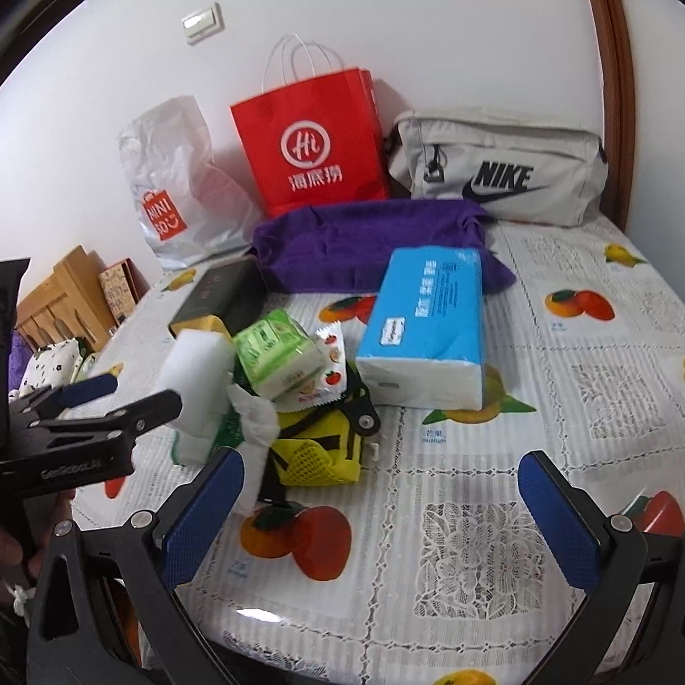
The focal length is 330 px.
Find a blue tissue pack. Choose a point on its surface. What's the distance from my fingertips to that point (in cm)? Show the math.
Where the fingertips would meet: at (383, 447), depth: about 12.9 cm
Blue tissue pack: at (419, 355), depth: about 21.5 cm
Ahead = object depth - fingertip depth = 21.5 - 12.9 = 8.6 cm
Right of the fingertips: about 2.5 cm
Down from the fingertips: about -3.8 cm
Straight-line distance = sqrt(ahead^2 + right^2 + down^2) = sqrt(8.6^2 + 2.5^2 + (-3.8)^2) = 9.7 cm
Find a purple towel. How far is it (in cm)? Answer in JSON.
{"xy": [328, 248], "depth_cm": 46.1}
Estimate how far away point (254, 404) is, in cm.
21.1
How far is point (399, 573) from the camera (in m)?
0.166
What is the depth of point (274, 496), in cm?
21.2
